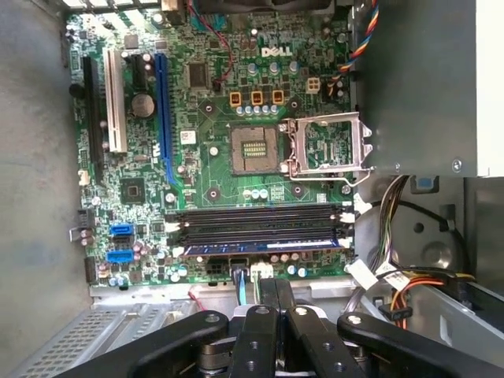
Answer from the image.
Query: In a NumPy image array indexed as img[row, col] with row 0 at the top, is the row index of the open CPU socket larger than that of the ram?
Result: no
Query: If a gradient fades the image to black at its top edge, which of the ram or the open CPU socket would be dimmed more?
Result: the open CPU socket
